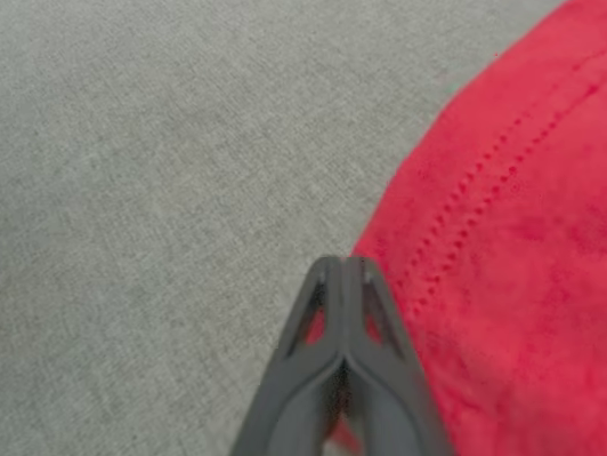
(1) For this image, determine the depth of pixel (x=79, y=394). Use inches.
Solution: 6.0
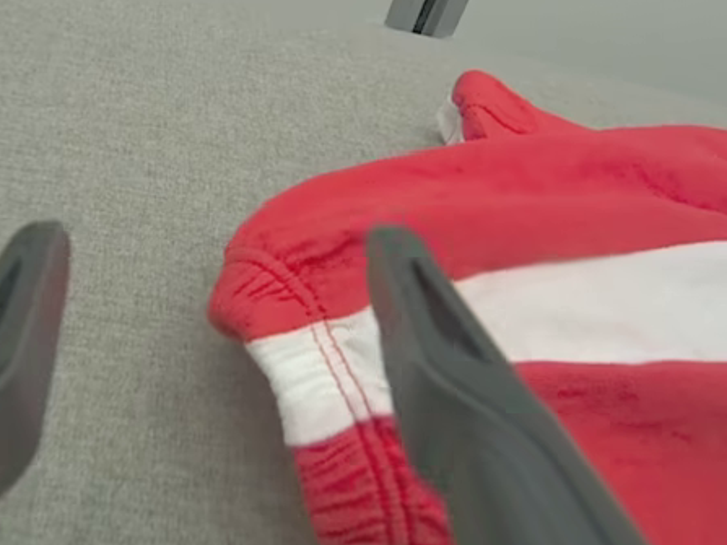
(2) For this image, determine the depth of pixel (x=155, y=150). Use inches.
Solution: 10.4
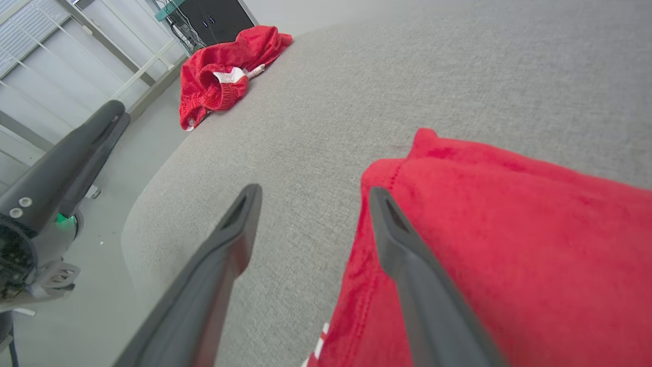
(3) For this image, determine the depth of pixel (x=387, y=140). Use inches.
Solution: 8.2
